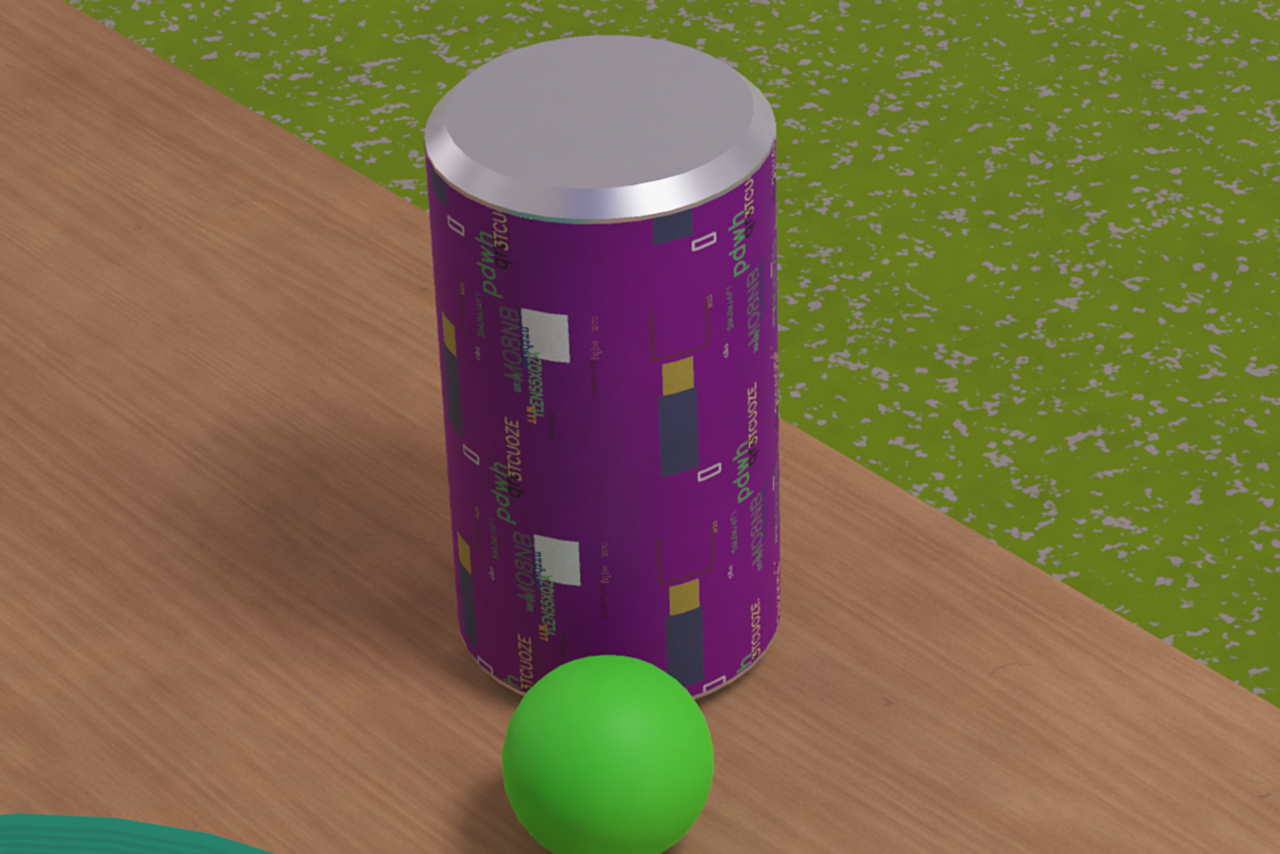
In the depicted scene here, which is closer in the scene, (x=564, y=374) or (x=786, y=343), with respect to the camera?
(x=564, y=374)

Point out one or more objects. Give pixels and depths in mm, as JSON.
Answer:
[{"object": "ball", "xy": [607, 758], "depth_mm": 690}]

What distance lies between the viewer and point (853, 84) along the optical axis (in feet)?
8.685

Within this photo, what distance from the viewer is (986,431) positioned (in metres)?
2.289

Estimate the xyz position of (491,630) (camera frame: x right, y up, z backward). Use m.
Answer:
(-0.029, -0.040, -0.749)

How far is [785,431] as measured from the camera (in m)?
0.833

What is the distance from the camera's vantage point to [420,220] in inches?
35.89

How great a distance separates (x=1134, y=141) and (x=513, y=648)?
1.875 m

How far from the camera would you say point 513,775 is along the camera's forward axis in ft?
2.296

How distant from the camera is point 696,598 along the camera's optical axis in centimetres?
73.6

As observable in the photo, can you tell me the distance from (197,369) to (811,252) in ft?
5.320

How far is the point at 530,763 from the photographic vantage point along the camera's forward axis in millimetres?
695

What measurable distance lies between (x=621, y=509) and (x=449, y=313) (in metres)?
0.050

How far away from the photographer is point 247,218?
915 mm

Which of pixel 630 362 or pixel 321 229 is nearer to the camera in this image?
pixel 630 362

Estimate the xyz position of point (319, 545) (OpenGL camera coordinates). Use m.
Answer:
(-0.068, -0.025, -0.803)

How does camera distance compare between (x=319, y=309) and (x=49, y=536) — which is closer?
(x=49, y=536)

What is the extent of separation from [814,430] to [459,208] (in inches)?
63.26
